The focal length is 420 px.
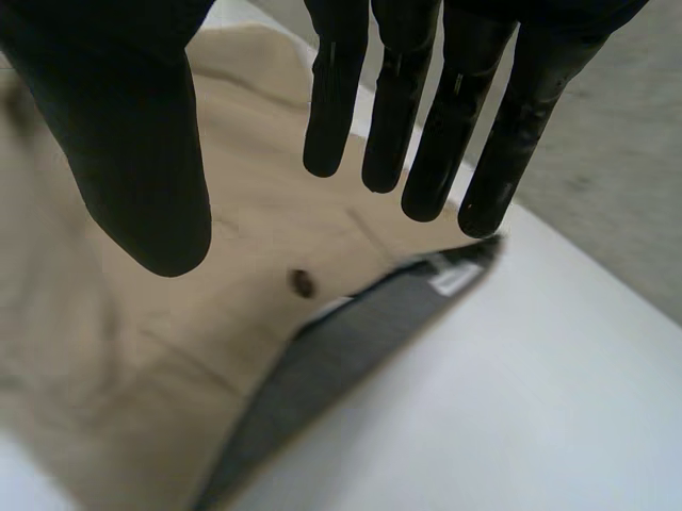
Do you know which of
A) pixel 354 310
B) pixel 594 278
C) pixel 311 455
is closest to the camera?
pixel 311 455

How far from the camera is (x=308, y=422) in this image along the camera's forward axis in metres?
0.199

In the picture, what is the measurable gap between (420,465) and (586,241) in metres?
0.520

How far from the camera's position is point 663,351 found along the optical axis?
450 millimetres

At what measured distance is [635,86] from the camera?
528 mm

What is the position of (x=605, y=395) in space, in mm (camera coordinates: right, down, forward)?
(211, 113, 327)

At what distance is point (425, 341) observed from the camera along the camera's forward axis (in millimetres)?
283

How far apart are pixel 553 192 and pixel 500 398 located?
1.449ft

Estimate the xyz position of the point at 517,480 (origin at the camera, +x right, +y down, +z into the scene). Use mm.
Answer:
(98, 125, 227)

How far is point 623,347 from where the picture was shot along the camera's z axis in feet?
1.353

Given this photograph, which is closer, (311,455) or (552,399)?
(311,455)

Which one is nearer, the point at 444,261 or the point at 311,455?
the point at 311,455

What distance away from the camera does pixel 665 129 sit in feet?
1.706

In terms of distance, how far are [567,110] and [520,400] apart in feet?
1.533

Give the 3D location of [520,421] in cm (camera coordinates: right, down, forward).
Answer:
(11.5, 10.6, 26.2)

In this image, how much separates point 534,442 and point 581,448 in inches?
1.61

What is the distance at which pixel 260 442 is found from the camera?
0.183m

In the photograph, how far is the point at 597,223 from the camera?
586 mm

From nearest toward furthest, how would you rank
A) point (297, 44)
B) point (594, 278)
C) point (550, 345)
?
1. point (550, 345)
2. point (594, 278)
3. point (297, 44)

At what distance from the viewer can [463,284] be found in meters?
0.360

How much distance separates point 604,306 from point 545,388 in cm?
24.3

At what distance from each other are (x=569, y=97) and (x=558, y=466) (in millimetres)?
508

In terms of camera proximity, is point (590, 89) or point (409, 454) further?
point (590, 89)
